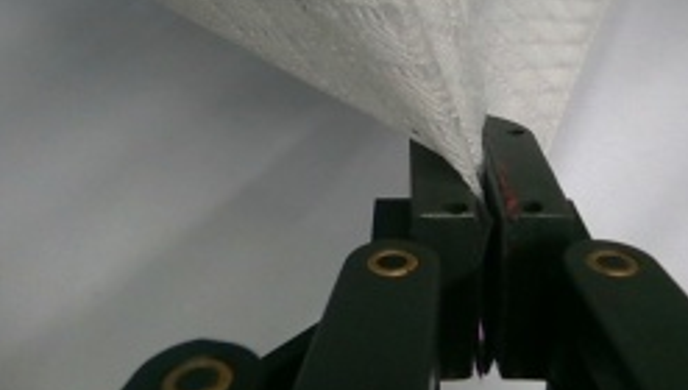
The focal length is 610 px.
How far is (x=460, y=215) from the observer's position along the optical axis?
0.07 meters

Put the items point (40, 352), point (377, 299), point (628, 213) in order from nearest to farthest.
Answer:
point (377, 299)
point (40, 352)
point (628, 213)

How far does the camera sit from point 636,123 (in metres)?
0.16

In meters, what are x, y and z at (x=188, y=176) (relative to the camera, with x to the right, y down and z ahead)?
(-0.033, -0.004, 0.134)

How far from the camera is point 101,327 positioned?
0.415 ft

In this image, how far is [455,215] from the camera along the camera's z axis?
7.5cm

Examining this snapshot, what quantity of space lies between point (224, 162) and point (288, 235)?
0.02m

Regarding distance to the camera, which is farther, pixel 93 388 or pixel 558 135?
pixel 558 135

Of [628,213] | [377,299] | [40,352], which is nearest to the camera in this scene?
[377,299]

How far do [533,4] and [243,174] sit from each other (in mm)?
78

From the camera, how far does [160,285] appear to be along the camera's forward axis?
13.0cm

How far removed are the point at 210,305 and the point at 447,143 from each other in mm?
68

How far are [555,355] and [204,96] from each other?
0.316 ft

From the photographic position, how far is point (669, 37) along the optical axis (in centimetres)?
16.6

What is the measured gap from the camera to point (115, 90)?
135mm

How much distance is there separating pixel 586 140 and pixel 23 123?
13.3 cm

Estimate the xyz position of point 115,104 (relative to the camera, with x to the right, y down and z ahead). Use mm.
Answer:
(-49, -20, 134)

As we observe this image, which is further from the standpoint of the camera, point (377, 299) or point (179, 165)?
point (179, 165)

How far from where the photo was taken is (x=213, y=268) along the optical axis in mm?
132

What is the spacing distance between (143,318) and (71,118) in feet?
0.15

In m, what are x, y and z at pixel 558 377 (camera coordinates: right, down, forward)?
(0.026, 0.022, 0.072)

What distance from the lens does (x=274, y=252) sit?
13.5 centimetres
